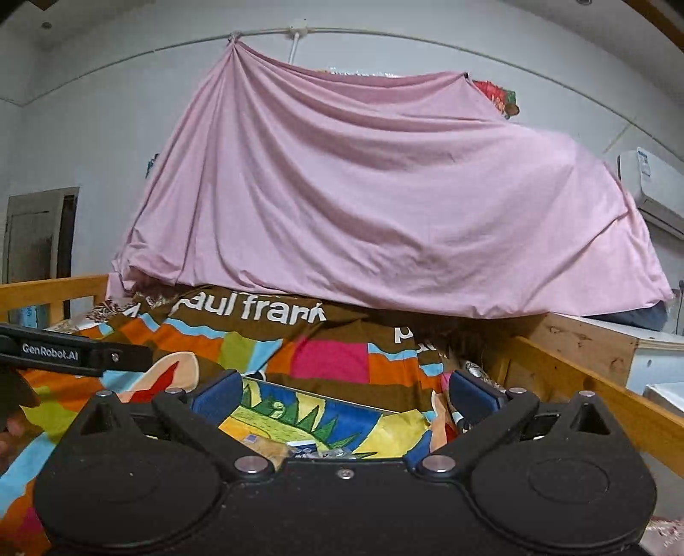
The spot at (566, 85) and the spot at (180, 458) differ in depth, and the closer of them is the spot at (180, 458).
The estimated distance from the spot at (567, 129) to the spot at (542, 214) is 82.0 cm.
Looking through the camera, the spot at (567, 129) is about 97.7 cm away.
Along the camera's viewing axis, the spot at (215, 104) is 93.7 cm out.
The estimated depth of the spot at (410, 320) from the camera is 77.1 cm.
Between the spot at (312, 36) and the spot at (542, 214), the one closer to the camera is the spot at (542, 214).
The estimated distance from the spot at (566, 85) to the spot at (215, 104) is 149.3 cm.
